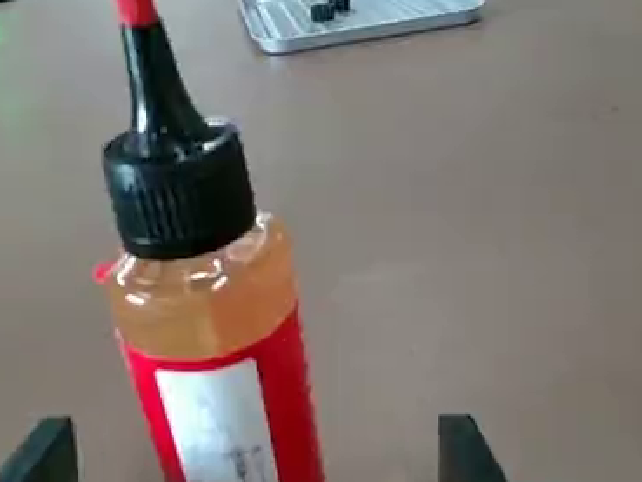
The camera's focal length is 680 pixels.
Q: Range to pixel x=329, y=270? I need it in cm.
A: Approximately 25.5 centimetres
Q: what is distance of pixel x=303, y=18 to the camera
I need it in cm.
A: Approximately 62.9 centimetres
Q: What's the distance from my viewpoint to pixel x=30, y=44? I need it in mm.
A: Approximately 699 millimetres
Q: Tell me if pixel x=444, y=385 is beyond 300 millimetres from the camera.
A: Nope
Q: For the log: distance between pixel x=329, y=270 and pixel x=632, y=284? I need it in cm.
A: Approximately 10.4 centimetres
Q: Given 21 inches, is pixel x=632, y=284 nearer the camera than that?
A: Yep
